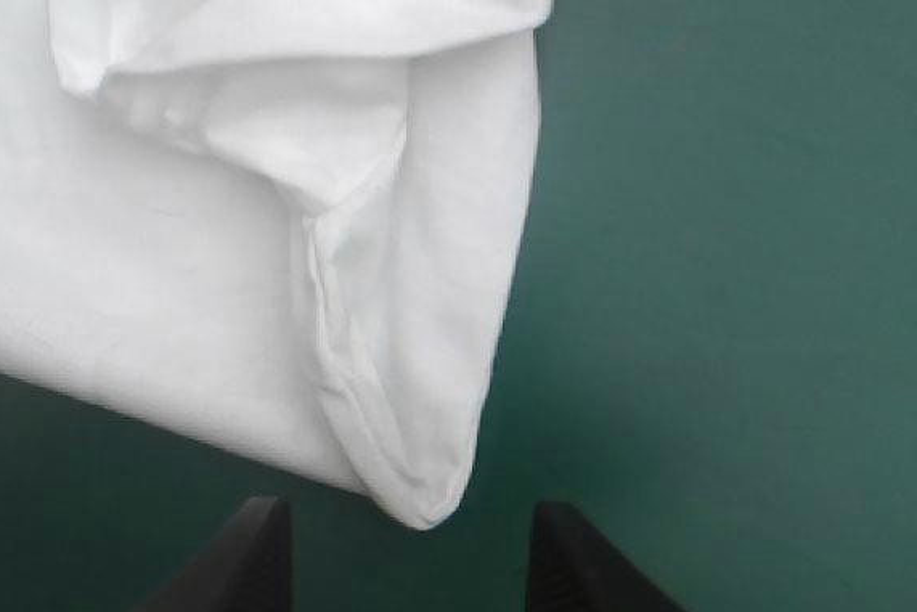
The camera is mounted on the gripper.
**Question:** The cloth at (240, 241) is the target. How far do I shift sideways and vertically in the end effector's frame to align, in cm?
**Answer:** Shift 3.9 cm left and 3.1 cm up.

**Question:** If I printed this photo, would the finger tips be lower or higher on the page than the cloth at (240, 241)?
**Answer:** In the photo, the finger tips appear lower than the cloth at (240, 241).

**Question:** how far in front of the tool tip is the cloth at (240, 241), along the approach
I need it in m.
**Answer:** The cloth at (240, 241): 0.080 m.

